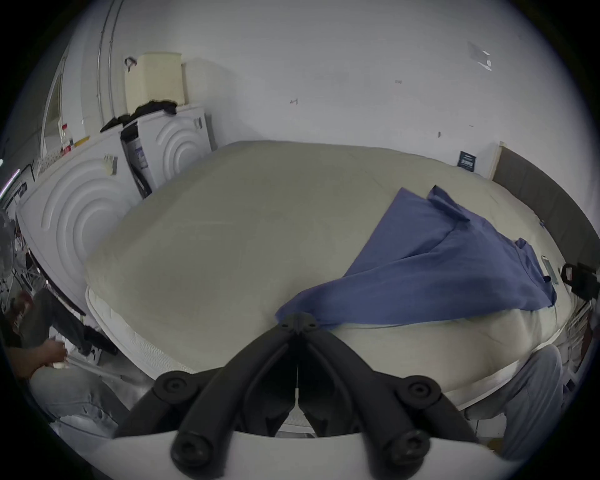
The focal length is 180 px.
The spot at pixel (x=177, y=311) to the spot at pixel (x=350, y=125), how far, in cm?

The segment joining the spot at pixel (x=177, y=311) and the spot at pixel (x=350, y=125) has a length of 119.0 centimetres.

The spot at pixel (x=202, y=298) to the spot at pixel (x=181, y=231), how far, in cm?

The segment joining the spot at pixel (x=202, y=298) and the spot at pixel (x=181, y=231) has a length of 19.8 centimetres.

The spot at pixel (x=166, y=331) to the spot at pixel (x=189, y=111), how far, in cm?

The segment joining the spot at pixel (x=166, y=331) and the spot at pixel (x=189, y=111) has a length of 112.9 centimetres.

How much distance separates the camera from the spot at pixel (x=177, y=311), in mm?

Along the camera's viewing axis, the spot at pixel (x=177, y=311) is 201 millimetres out.

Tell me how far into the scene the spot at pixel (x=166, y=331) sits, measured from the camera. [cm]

The spot at pixel (x=166, y=331) sits 17.6 centimetres from the camera.

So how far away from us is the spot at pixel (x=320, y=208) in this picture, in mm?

The spot at pixel (x=320, y=208) has a depth from the camera of 372 millimetres.

